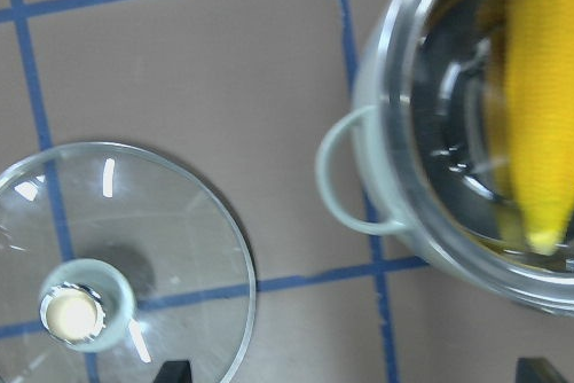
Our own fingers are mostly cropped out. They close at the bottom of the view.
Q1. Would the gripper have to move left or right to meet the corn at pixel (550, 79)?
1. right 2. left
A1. 1

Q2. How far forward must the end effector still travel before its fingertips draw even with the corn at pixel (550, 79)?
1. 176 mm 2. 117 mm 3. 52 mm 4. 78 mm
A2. 1

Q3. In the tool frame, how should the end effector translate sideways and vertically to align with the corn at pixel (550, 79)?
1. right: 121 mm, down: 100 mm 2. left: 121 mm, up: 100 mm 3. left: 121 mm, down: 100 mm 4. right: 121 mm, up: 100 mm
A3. 4

